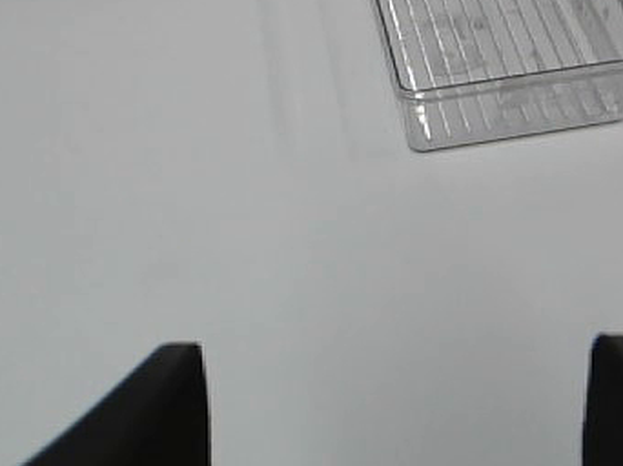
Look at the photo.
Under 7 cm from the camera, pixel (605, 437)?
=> No.
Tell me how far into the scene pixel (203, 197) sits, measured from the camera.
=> 46.6 cm.
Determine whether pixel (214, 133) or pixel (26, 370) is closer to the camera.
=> Pixel (26, 370).
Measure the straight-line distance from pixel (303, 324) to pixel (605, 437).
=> 30.8 cm.
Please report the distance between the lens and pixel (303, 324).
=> 41.6 cm.
